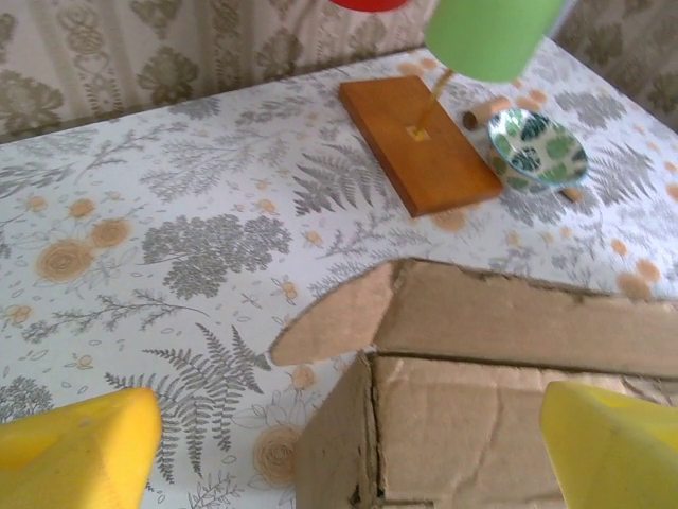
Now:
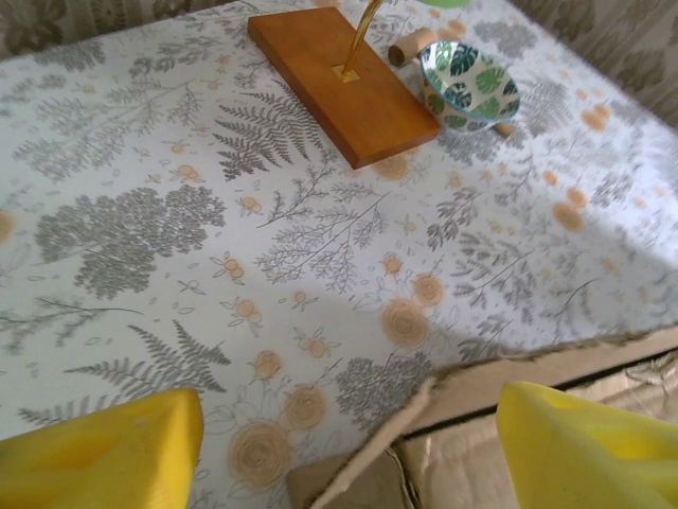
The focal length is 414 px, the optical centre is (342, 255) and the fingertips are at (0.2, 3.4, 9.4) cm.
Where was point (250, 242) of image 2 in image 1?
[307, 270]
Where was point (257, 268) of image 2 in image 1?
[309, 293]
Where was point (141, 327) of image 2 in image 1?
[205, 326]
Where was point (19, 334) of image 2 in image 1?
[116, 315]
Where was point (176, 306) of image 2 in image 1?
[236, 314]
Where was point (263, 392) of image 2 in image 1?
[294, 401]
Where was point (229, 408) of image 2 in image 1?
[263, 408]
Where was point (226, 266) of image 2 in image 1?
[283, 287]
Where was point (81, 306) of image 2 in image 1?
[163, 302]
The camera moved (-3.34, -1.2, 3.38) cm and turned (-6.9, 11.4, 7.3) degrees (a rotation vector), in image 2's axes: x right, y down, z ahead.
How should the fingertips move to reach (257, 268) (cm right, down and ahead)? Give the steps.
In image 1: (309, 293)
Lens distortion: small
Corrected for the turn = (309, 293) rotated by (6.9, -11.4, -7.3) degrees = (226, 253)
Shift in x = 226 - 257 = -31 px
Pixels from centre = 226 - 342 = -116 px
Depth = (focal length * move right - pixels from centre * move ahead) / shift = (414 * (-3.34) - (-116) * 3.38) / (-31) = (-1382.76 - (-392.08)) / (-31) = -990.68 / (-31) = 32.0 cm
Right of the camera = (x - centre x) * depth / focal length = (257 - 342) * 32.0 / 414 = -6.6 cm
Down from the camera = (y - centre y) * depth / focal length = (268 - 255) * 32.0 / 414 = 1.0 cm
From the fingertips = (right, down, depth) - fingertips = (-6.6, 1.0, 32.0) - (0.2, 3.4, 9.4) = (-6.8, -2.4, 22.6) cm
Would closing now pinch that exact spot? no
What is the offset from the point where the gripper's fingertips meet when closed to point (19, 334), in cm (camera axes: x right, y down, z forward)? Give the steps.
In image 1: (116, 315)
Lens distortion: small
Corrected for the turn = (116, 315) rotated by (6.9, -11.4, -7.3) degrees = (7, 307)
Shift in y = 307 - 334 = -27 px
Pixels from centre = 307 - 255 = 52 px
Depth = (focal length * move down - pixels from centre * move ahead) / shift = (414 * (-1.2) - 52 * 3.38) / (-27) = (-496.8 - 175.76) / (-27) = -672.56 / (-27) = 24.9 cm
Right of the camera ≈ -19.7 cm
Down from the camera ≈ 4.8 cm
From the fingertips = (right, down, depth) - fingertips = (-19.7, 4.8, 24.9) - (0.2, 3.4, 9.4) = (-19.9, 1.4, 15.5) cm
Would closing now pinch that exact spot? no
